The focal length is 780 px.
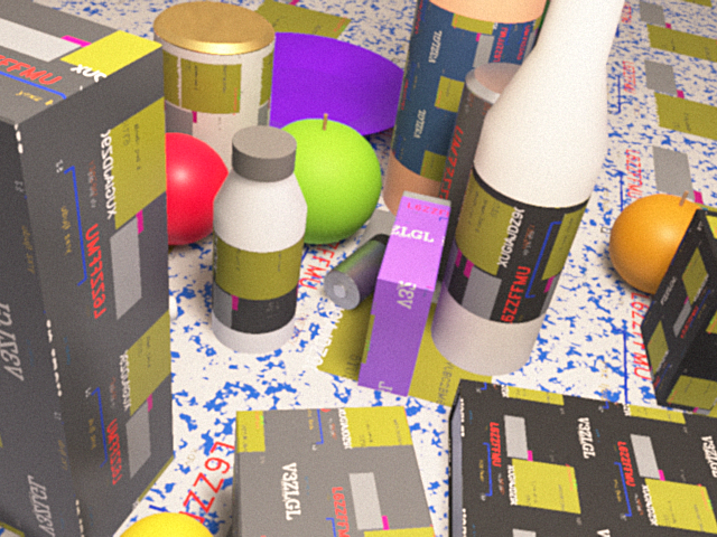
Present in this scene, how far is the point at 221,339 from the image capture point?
0.423 meters

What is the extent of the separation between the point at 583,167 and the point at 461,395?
122 millimetres

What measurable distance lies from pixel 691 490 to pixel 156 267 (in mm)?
253

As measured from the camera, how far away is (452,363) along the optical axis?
17.17 inches

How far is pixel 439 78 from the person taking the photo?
0.468 m

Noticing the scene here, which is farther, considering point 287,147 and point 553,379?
point 553,379

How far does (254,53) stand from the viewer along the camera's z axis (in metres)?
0.472

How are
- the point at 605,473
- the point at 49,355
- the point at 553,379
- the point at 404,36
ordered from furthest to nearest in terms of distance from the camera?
the point at 404,36 → the point at 553,379 → the point at 605,473 → the point at 49,355

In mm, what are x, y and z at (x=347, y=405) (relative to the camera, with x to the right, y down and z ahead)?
(-5, 71, 402)

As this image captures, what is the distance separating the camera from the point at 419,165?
19.95 inches

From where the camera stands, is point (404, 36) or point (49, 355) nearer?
point (49, 355)

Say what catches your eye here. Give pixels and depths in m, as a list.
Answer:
- battery (356, 273): 0.447 m
- can (215, 71): 0.467 m
- bottle (258, 243): 0.375 m
- box (707, 311): 0.386 m

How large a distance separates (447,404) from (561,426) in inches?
2.61

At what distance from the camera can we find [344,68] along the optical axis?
2.285 feet

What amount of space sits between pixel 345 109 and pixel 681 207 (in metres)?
0.286

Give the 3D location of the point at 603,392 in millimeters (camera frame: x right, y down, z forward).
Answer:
(138, 70, 433)

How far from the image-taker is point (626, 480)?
13.68 inches

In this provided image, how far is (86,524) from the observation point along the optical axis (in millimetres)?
303
